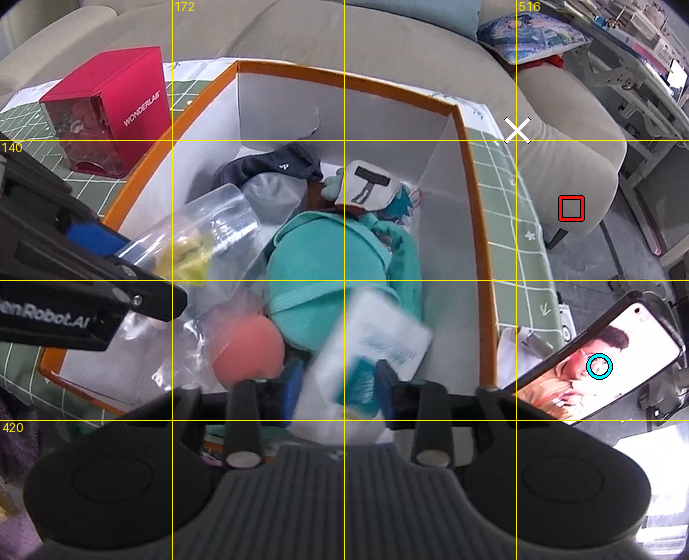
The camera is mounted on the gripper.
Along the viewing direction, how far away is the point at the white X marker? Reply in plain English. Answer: Roughly 54.9 cm.
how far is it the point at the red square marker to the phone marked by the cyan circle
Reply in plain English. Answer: About 74.4 cm apart.
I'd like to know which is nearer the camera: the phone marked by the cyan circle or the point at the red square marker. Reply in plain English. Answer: The phone marked by the cyan circle is closer to the camera.
